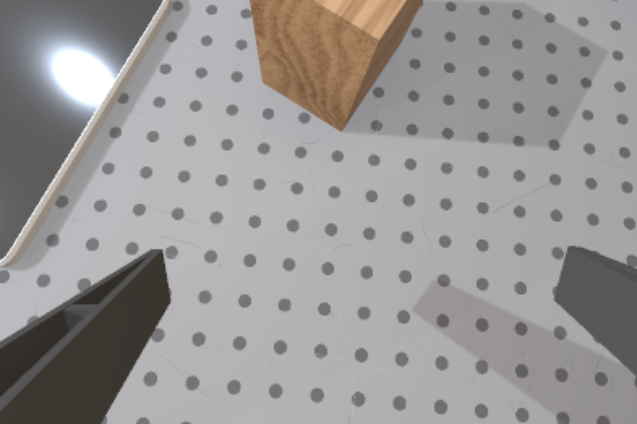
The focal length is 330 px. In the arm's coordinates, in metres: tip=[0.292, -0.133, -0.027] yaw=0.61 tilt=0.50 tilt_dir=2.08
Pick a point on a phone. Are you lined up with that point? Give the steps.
Phone: at (21, 104)
Going straight down, the gripper lands at: (329, 267)
Error right in the image ≈ -0.145 m
Error up in the image ≈ 0.078 m
Image right, in the arm's axes = (cos(yaw), sin(yaw)) = (cos(0.61), sin(0.61)) = (0.820, 0.573)
Image up, in the arm's axes = (-sin(yaw), cos(yaw)) = (-0.573, 0.820)
Move = error right × image right + error up × image up = -0.145 × (0.820, 0.573) + 0.078 × (-0.573, 0.820) = (-0.164, -0.019) m
Target = tip + move = (0.292, -0.133) + (-0.164, -0.019) = (0.128, -0.152) m
Distance to move = √((-0.164)² + (-0.019)²) = 0.165 m
Lined up (within 0.02 m)? 0.165 ≥ 0.02, so no
